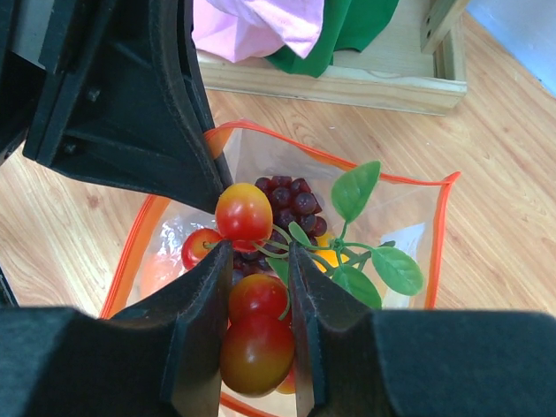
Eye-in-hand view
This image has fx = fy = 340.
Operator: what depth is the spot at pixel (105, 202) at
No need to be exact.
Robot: 0.39 m
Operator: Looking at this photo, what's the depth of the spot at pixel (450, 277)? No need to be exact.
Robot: 0.39 m
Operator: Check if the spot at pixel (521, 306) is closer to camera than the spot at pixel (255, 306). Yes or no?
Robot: No
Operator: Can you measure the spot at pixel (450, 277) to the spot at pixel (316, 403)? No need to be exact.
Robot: 0.38 m
